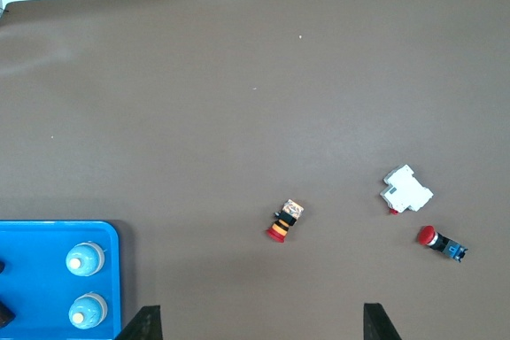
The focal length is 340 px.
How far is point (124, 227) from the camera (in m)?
0.663
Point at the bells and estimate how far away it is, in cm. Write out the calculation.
Position in the image: (86, 259)
Endpoints: (73, 247), (97, 271)
Apparent size = √((97 − 73)² + (271 − 247)²) = 34 px
True size ≈ 6.1 cm
Depth = focal length × true size ÷ apparent size = 340 × 6.1 ÷ 34 = 61.0 cm
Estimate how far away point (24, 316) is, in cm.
67.7
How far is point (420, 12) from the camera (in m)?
0.625
